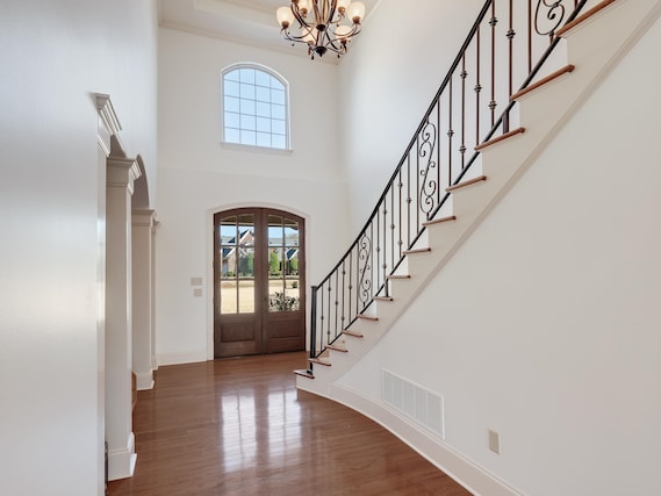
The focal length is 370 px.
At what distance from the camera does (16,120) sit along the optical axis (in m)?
0.83

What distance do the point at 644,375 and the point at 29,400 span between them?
2145mm

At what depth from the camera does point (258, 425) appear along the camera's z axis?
3.46 m

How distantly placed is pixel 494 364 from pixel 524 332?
1.05 ft

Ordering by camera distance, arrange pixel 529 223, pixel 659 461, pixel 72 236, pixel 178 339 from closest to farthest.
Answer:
pixel 72 236 < pixel 659 461 < pixel 529 223 < pixel 178 339

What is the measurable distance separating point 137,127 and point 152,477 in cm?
265

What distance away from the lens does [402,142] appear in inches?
205

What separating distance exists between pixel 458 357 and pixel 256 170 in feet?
16.0

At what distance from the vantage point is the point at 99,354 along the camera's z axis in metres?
1.60

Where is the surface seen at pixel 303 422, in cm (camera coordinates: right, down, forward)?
(-26, 167, 353)

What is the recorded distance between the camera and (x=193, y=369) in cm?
533

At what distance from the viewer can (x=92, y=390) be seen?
58.7 inches

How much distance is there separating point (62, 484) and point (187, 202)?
16.8 ft

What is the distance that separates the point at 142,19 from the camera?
10.2 feet

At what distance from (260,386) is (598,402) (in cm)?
372

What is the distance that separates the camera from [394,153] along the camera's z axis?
540cm

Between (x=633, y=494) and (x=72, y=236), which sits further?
(x=633, y=494)

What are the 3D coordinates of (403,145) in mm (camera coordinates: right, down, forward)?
(1018, -1427, 5160)

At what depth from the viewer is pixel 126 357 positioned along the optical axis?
8.43ft

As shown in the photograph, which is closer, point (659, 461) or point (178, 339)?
point (659, 461)

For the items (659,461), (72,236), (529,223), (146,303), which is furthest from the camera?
(146,303)

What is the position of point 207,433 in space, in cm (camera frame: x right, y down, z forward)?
(-111, 167, 330)

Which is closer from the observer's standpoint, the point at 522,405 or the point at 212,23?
the point at 522,405
